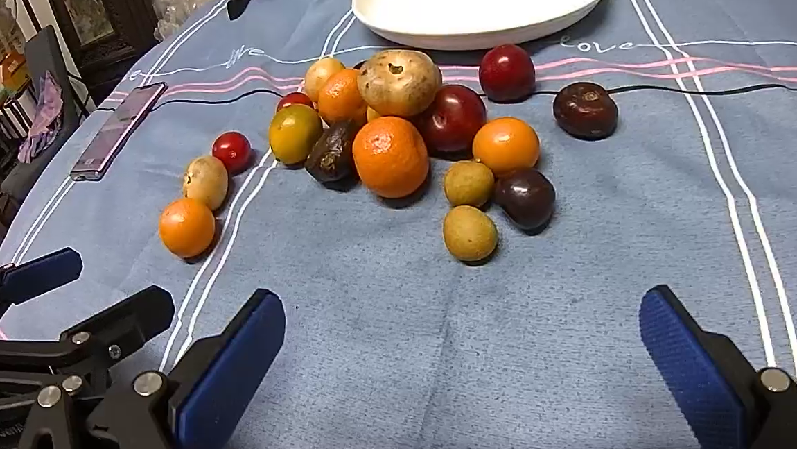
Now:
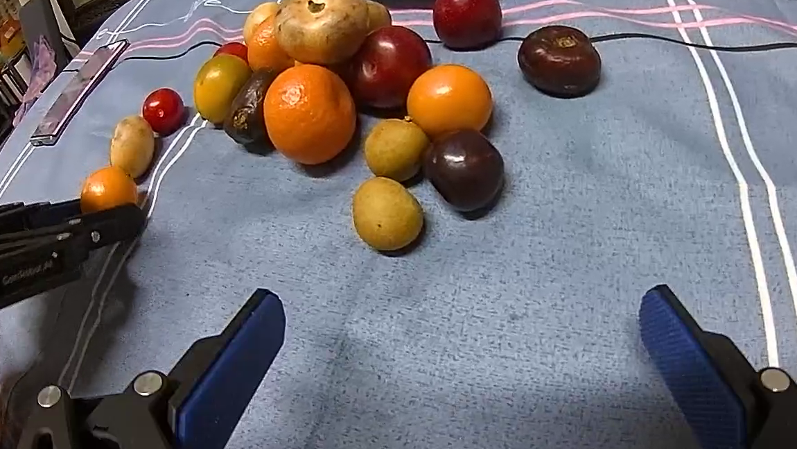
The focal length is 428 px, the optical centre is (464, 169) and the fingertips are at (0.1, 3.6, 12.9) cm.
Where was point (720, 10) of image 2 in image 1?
[709, 60]
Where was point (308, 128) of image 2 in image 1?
[398, 168]
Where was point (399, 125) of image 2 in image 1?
[472, 166]
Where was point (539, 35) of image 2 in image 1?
[569, 91]
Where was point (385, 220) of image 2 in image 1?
[474, 237]
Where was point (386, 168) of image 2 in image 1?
[465, 198]
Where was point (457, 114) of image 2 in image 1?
[516, 156]
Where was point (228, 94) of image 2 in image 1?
[305, 139]
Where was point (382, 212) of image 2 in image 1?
[471, 230]
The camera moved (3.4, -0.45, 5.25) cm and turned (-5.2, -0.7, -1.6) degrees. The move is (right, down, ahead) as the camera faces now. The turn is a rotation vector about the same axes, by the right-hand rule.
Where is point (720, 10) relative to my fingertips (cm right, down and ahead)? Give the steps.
In image 1: (709, 60)
Lens distortion: too large to triangulate
Depth: about 21.8 cm
Right of the camera: about 16.0 cm
Down from the camera: about -9.9 cm
From the fingertips = (right, down, depth) - fingertips = (16.0, -9.9, 21.8) - (0.1, 3.6, 12.9) = (15.9, -13.5, 8.9) cm
Would the fingertips close on that exact spot? no
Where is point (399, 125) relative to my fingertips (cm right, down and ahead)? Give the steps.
In image 1: (472, 166)
Lens distortion: small
Corrected for the turn = (472, 166) rotated by (5.2, 0.7, 1.6) degrees = (478, 127)
Shift in x = 478 - 399 = 79 px
Pixels from centre = 478 - 464 = 14 px
Depth = (focal length * move right - pixels from centre * move ahead) / shift = (428 * 3.4 - 14 * 5.25) / 79 = (1455.2 - 73.5) / 79 = 1381.7 / 79 = 17.5 cm
Right of the camera = (x - centre x) * depth / focal length = (399 - 464) * 17.5 / 428 = -2.7 cm
Down from the camera = (y - centre y) * depth / focal length = (125 - 169) * 17.5 / 428 = -1.8 cm
From the fingertips = (right, down, depth) - fingertips = (-2.7, -1.8, 17.5) - (0.1, 3.6, 12.9) = (-2.8, -5.4, 4.6) cm
Would the fingertips close on that exact spot? no
